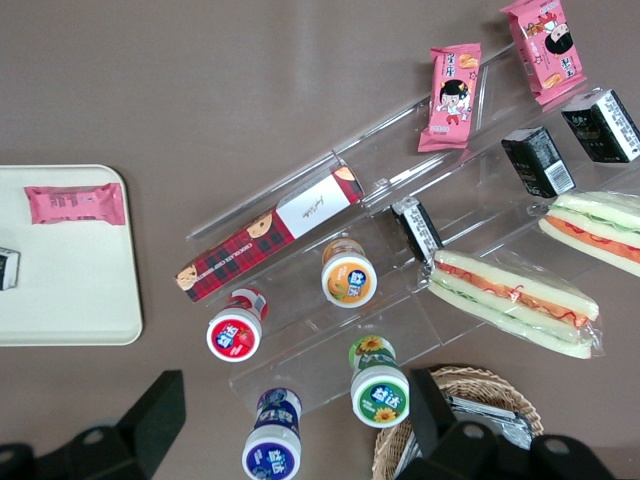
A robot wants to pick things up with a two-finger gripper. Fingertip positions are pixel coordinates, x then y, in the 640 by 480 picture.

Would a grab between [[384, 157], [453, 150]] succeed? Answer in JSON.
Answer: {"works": false, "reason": "finger_hits_object"}

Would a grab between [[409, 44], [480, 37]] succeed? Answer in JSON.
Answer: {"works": false, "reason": "slips"}

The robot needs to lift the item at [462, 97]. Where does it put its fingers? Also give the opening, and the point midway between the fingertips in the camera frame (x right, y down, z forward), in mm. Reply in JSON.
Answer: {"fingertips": [[412, 91], [478, 106]], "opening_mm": 85, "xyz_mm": [148, -173, 469]}

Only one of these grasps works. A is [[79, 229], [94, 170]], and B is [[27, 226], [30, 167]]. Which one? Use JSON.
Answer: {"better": "A", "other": "slips"}

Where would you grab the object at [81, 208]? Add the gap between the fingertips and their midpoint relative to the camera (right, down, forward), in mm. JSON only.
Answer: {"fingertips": [[81, 177], [81, 224]], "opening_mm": 66, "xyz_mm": [-332, -54, 523]}

